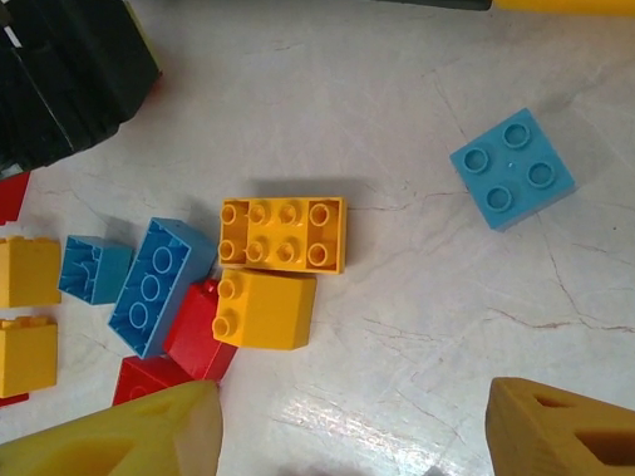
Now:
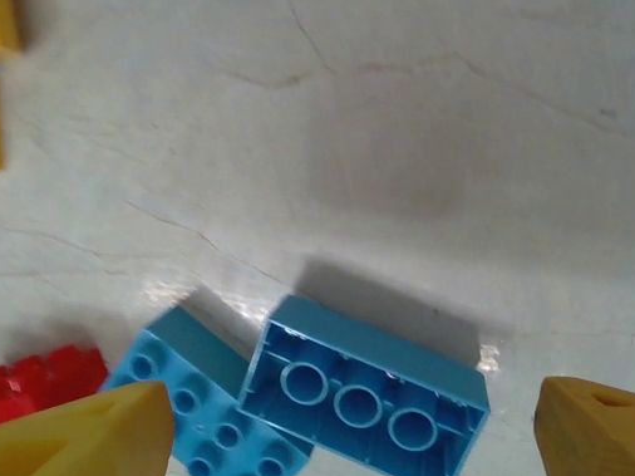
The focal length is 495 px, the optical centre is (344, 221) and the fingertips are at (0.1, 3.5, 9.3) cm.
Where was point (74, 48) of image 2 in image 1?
[378, 270]
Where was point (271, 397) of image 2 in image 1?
out of view
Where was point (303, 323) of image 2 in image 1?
out of view
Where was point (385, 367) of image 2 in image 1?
out of view
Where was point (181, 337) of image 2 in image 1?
out of view
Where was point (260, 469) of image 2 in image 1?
out of view
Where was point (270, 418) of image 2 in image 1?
out of view
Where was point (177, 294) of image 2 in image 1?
[423, 474]
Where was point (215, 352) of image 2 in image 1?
out of view
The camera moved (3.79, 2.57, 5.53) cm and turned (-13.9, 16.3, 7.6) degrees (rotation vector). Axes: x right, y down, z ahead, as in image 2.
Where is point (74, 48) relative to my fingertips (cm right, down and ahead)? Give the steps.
Same point in image 1: (378, 270)
Lens distortion: small
Without the rotation = (378, 270) rotated by (13.9, -16.3, -7.6) degrees = (233, 153)
Disparity in x = 233 - 74 = 159 px
Pixels from centre = 233 - 344 = -111 px
Depth = (focal length * move right - pixels from centre * move ahead) / disparity = (495 * 3.79 - (-111) * 5.53) / 159 = (1876.05 - (-613.83)) / 159 = 2489.88 / 159 = 15.7 cm
Right of the camera ≈ -8.7 cm
Down from the camera ≈ -5.6 cm
From the fingertips = (right, down, depth) - fingertips = (-8.7, -5.6, 15.7) - (0.1, 3.5, 9.3) = (-8.8, -9.1, 6.4) cm
Between the fingers? no
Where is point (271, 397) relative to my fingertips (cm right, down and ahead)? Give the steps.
Same point in image 1: out of view, so can't triangulate
Depth ≈ 14.4 cm
Right of the camera = (x - centre x) * depth / focal length = (271 - 344) * 14.4 / 495 = -2.1 cm
Down from the camera = (y - centre y) * depth / focal length = (397 - 221) * 14.4 / 495 = 5.1 cm
From the fingertips = (right, down, depth) - fingertips = (-2.1, 5.1, 14.4) - (0.1, 3.5, 9.3) = (-2.2, 1.6, 5.1) cm
Between the fingers? no
